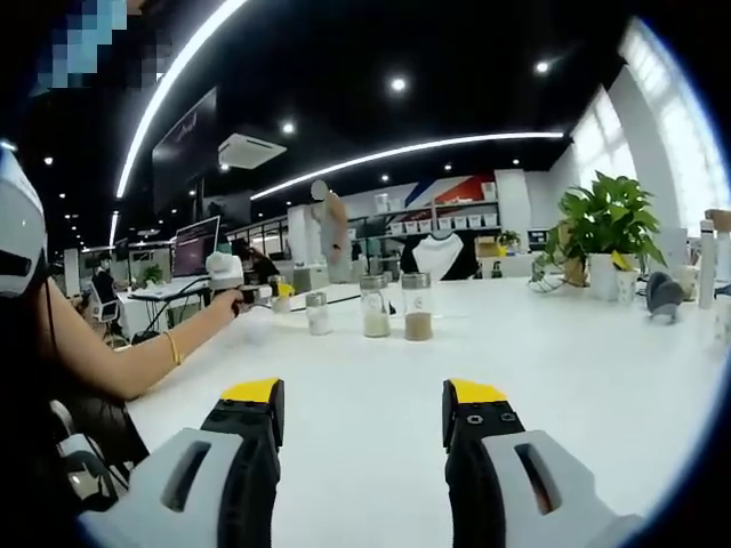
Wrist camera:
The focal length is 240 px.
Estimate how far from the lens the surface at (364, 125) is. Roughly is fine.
3.2 m.
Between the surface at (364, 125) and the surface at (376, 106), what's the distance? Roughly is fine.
0.5 m.
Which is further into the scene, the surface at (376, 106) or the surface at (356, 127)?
The surface at (356, 127).
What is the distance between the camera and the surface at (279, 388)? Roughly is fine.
0.1 m.
